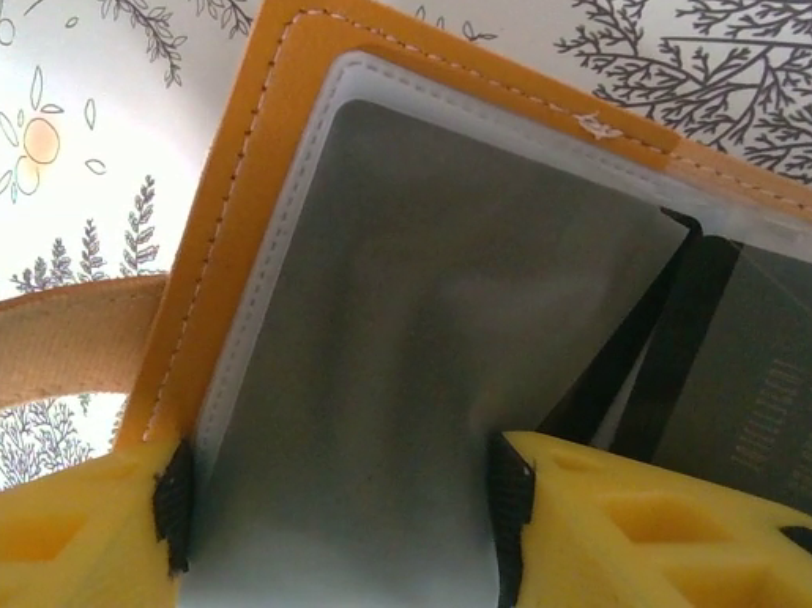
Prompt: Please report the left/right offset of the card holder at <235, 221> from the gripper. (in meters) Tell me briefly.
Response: Just about 0.014 m left.

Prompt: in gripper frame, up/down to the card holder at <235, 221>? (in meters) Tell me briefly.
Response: Roughly 0.040 m up.

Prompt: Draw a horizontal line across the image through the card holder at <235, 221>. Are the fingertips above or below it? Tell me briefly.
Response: In the image, the fingertips are below the card holder at <235, 221>.

